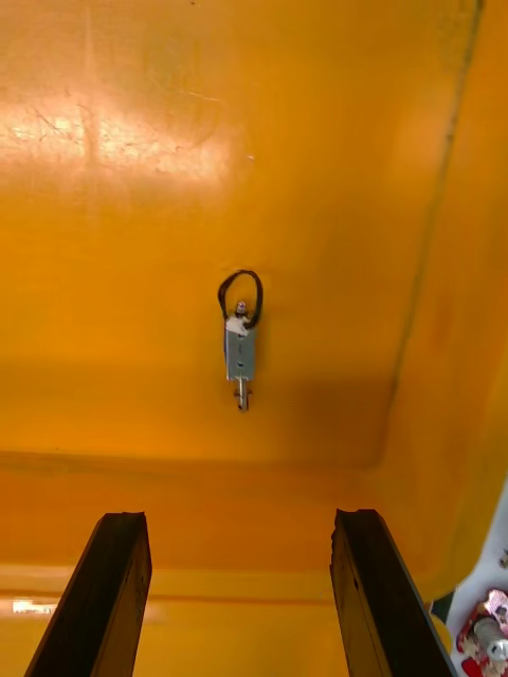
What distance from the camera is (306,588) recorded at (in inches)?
6.89

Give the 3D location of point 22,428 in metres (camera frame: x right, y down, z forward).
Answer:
(-0.118, 0.054, 0.219)

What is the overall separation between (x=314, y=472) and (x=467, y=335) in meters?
0.115

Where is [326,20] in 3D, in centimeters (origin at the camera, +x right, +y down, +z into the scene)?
(3.3, -12.2, 16.2)

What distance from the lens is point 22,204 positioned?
18.2 cm

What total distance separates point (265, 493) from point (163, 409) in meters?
0.069

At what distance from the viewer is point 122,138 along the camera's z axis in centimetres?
17.4

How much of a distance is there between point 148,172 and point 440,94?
12.7 cm

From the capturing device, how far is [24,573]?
0.554 ft

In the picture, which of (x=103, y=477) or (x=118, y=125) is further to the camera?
(x=103, y=477)

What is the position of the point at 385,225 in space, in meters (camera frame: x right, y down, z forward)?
(0.065, -0.047, 0.189)

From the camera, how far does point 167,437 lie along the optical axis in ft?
0.732

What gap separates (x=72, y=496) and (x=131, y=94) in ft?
0.612

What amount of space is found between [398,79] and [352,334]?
11.2 centimetres

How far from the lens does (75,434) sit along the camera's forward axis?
22.1 centimetres

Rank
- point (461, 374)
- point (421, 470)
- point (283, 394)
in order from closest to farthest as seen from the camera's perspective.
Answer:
point (461, 374) < point (421, 470) < point (283, 394)

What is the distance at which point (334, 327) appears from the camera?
0.205 m

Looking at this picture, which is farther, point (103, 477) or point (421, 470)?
point (103, 477)

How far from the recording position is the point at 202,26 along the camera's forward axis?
0.162 meters

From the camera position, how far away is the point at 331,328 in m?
0.205

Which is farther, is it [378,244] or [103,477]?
[103,477]

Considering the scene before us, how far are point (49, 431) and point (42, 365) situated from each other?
38mm

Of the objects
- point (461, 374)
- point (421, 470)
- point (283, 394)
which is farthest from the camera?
point (283, 394)
